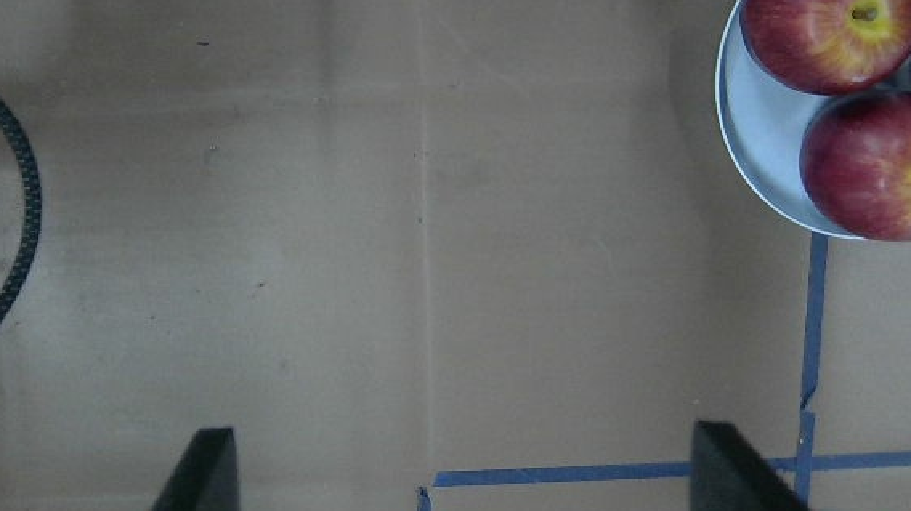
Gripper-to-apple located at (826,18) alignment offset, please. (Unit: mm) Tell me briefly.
You'd go 183 mm right and 112 mm up.
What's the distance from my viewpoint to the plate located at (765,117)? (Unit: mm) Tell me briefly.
The camera is 417 mm from the plate.
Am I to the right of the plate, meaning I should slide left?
No.
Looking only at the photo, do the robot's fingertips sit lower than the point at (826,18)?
Yes.
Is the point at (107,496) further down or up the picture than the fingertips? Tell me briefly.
The point at (107,496) is further down in the picture.
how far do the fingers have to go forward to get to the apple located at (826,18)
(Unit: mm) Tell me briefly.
It's 200 mm.
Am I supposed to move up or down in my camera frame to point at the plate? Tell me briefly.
It's up.
